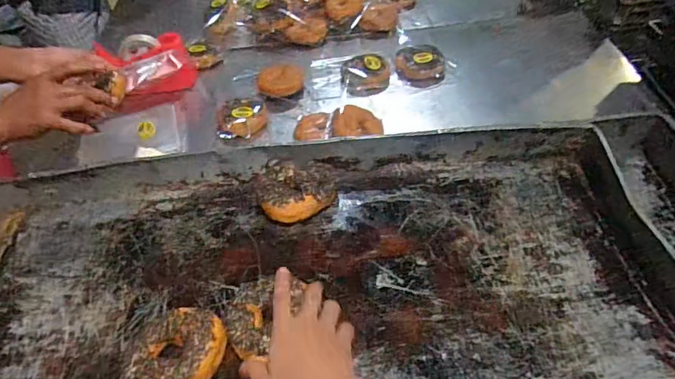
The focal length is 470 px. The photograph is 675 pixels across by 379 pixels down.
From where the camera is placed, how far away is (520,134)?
651 mm

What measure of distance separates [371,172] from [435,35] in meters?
0.632

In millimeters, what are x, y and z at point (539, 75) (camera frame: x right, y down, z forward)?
(429, -243, 1000)

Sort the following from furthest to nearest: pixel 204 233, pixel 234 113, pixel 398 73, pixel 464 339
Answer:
1. pixel 398 73
2. pixel 234 113
3. pixel 204 233
4. pixel 464 339

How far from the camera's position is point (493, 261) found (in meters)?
0.578

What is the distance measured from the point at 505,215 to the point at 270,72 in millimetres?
572

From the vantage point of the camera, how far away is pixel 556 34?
1073mm

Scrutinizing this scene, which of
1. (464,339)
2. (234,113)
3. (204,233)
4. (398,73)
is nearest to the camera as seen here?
(464,339)

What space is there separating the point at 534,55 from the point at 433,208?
60.8 cm

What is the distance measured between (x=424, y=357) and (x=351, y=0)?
923mm

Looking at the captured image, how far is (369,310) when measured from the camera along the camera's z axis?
518 mm

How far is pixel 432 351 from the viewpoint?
0.492 m

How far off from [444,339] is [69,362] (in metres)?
0.401

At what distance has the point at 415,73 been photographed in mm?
1002

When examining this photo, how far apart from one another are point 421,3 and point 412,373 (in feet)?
3.238

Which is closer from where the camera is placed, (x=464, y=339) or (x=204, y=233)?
(x=464, y=339)

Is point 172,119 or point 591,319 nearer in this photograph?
point 591,319

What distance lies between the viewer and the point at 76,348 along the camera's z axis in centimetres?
51.2

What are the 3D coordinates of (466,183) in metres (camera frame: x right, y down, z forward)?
(0.180, -0.008, 0.660)

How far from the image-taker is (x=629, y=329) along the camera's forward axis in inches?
20.38

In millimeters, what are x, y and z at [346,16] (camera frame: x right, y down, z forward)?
(22, -419, 1143)

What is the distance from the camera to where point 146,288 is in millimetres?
556

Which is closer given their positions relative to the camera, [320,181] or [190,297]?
[190,297]
